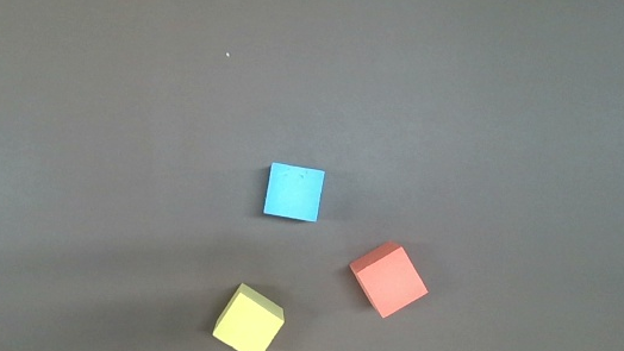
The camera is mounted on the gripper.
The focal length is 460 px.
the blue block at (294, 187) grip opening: 0.061 meters
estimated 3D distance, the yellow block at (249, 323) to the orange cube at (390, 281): 0.170 meters
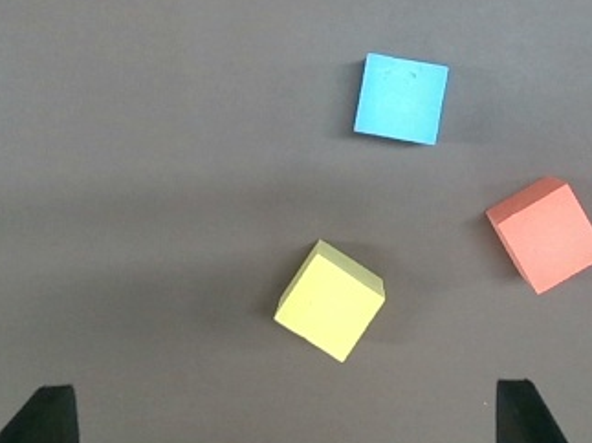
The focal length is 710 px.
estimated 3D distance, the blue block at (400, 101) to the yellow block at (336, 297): 0.153 meters
